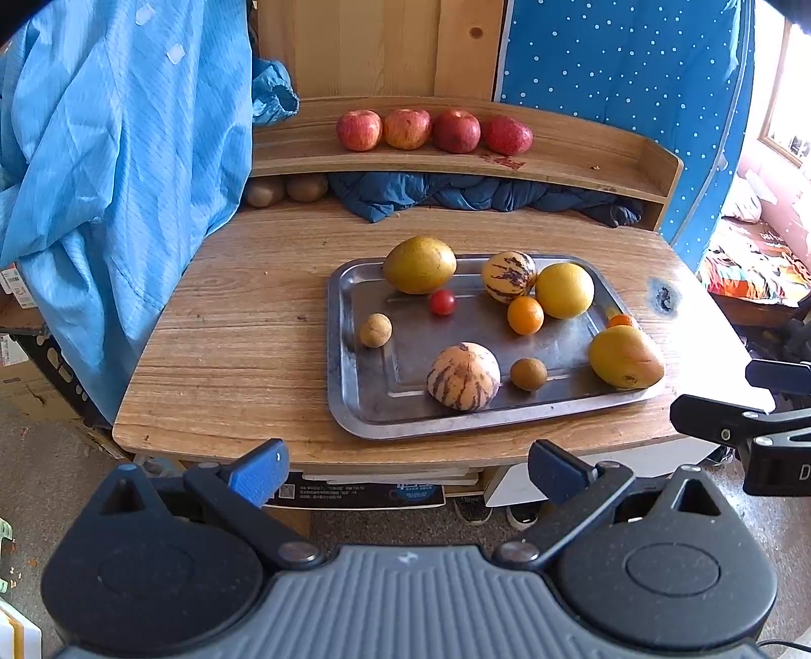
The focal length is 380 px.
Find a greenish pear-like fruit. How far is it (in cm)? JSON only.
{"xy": [419, 265], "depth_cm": 33.8}
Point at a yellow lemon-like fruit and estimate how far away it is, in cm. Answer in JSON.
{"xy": [564, 290], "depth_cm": 33.3}
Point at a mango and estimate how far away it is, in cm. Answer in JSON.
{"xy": [626, 358], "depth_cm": 27.4}
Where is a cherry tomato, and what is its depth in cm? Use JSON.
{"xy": [442, 302], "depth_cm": 34.9}
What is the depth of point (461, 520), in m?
0.808
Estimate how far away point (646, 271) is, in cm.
43.3
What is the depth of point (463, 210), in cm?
49.6
